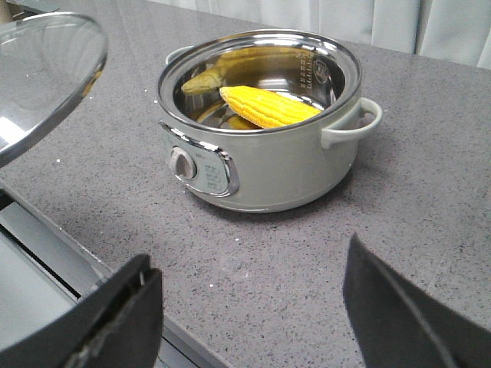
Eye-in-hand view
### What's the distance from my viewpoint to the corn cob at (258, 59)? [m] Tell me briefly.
The camera sees the corn cob at (258, 59) at a depth of 0.531 meters.

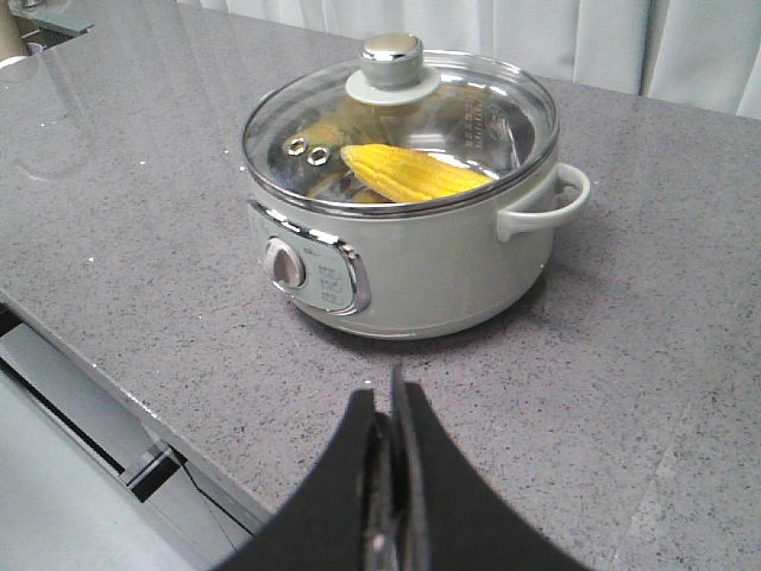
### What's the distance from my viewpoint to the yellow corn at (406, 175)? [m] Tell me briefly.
The camera sees the yellow corn at (406, 175) at a depth of 0.476 meters.

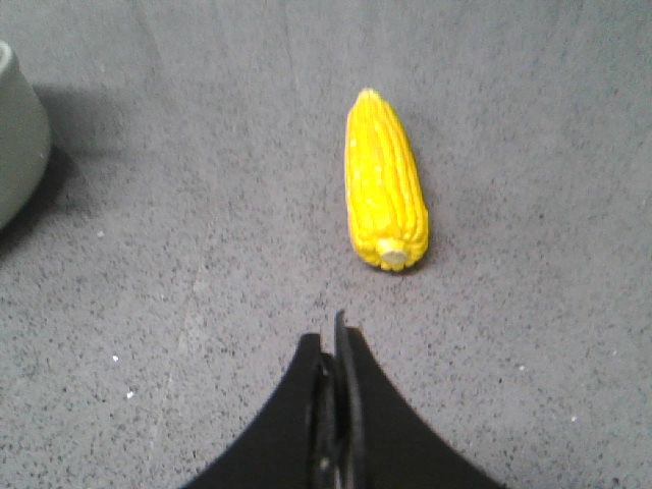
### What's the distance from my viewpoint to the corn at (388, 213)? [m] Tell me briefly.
The camera sees the corn at (388, 213) at a depth of 0.305 meters.

